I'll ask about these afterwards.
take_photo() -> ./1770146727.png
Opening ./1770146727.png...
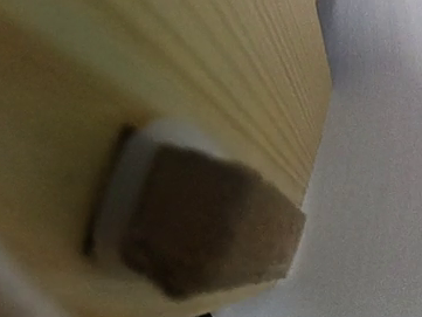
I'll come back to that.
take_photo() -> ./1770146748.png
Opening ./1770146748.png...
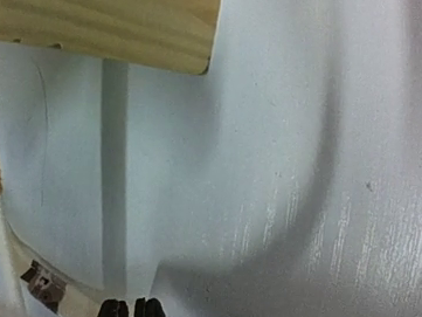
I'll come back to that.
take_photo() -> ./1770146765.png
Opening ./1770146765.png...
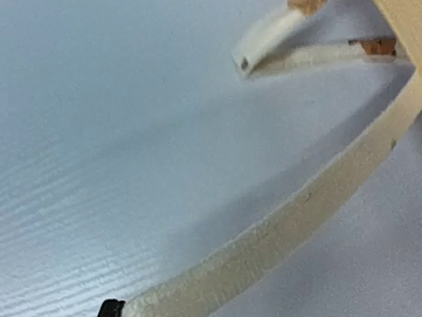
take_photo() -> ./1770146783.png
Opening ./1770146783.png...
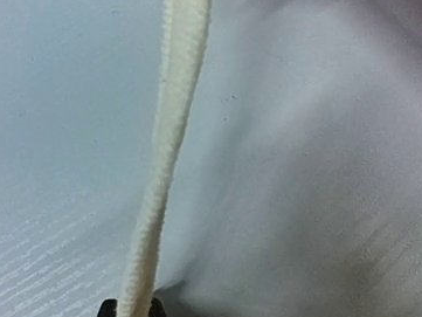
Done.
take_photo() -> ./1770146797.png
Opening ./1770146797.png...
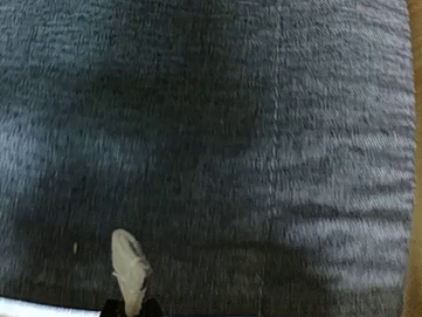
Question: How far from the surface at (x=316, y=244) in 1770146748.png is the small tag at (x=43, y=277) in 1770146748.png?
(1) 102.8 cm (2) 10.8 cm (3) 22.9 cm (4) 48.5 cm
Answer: 2

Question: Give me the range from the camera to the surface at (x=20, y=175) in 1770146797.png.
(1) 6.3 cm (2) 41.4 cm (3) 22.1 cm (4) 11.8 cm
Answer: 4

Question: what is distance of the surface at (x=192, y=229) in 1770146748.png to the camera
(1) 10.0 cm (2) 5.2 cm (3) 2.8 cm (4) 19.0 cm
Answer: 1

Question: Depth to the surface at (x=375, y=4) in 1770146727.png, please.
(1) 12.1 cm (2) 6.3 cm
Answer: 1

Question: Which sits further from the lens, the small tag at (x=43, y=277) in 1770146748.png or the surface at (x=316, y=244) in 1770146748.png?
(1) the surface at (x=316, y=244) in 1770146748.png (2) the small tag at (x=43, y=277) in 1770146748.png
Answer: 2

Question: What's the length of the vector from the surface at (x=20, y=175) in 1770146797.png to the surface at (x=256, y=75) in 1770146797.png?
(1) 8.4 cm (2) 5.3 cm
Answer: 1

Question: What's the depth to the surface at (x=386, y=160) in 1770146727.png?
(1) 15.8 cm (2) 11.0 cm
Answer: 2

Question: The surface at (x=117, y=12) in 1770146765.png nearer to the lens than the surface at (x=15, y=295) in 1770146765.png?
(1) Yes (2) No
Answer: 2

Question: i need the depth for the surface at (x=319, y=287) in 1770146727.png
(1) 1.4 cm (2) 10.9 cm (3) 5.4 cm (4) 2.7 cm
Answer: 2

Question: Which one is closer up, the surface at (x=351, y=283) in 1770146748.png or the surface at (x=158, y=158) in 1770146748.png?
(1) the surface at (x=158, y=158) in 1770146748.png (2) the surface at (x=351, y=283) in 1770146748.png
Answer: 2

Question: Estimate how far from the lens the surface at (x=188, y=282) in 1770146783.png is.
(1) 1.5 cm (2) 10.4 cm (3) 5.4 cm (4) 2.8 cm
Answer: 2

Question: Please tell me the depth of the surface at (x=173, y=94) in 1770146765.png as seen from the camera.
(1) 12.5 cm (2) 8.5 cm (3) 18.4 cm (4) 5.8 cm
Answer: 3

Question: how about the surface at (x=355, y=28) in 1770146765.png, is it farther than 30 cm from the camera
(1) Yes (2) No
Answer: 2

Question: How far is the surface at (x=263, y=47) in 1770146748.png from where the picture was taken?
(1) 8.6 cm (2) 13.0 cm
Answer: 1

